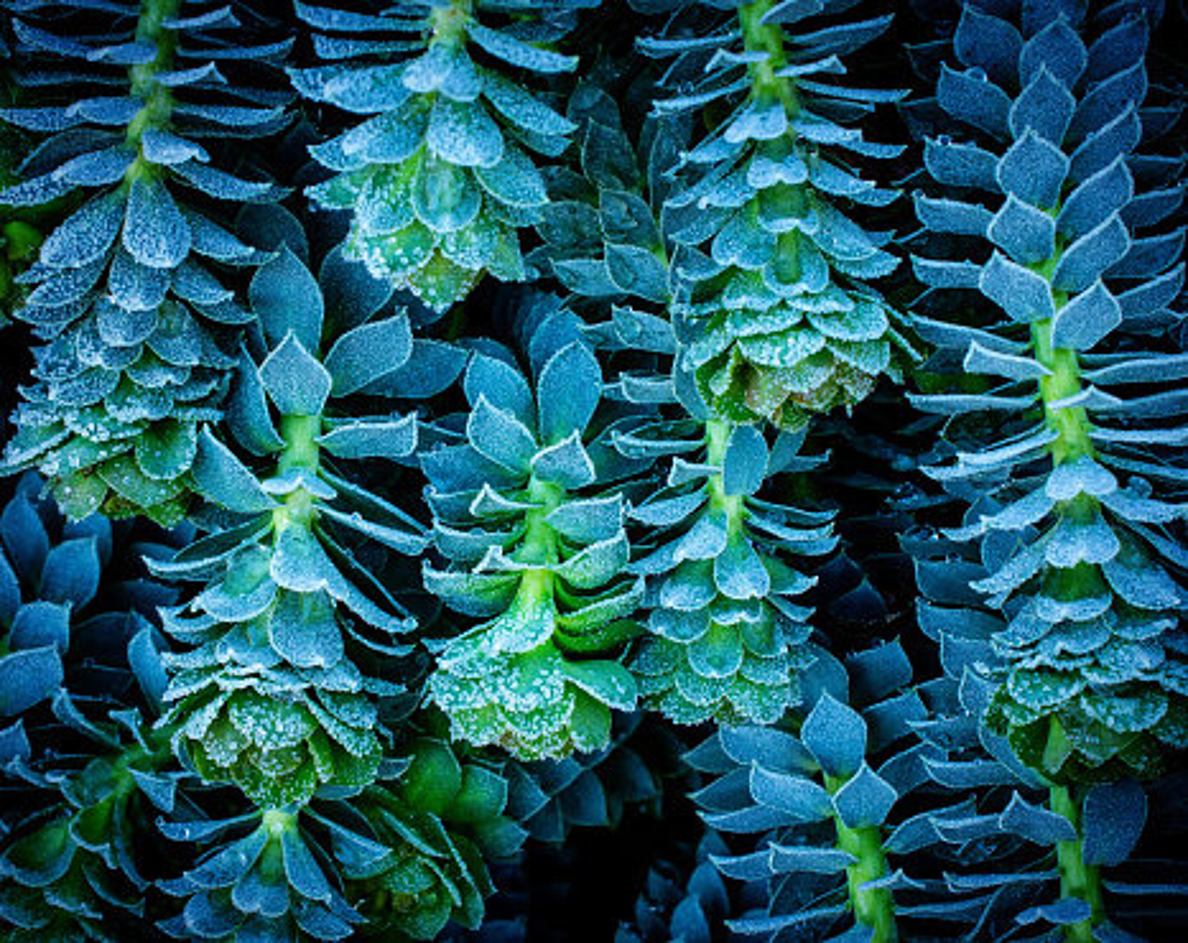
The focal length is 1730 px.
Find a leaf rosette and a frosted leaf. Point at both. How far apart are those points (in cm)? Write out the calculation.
Leaf rosette: pixel (297, 549), depth ~ 36.8 cm
Frosted leaf: pixel (521, 52), depth ~ 34.6 cm
Gap in the image plane ~ 11.2 cm
Depth gap = 36.8 - 34.6 = 2.2 cm
Distance = sqrt(gap in the image plane**2 + depth gap**2) = sqrt(11.2**2 + 2.2**2) = 11.4 cm
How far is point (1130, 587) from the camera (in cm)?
35.1
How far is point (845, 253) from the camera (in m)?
0.353
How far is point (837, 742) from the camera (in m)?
0.402
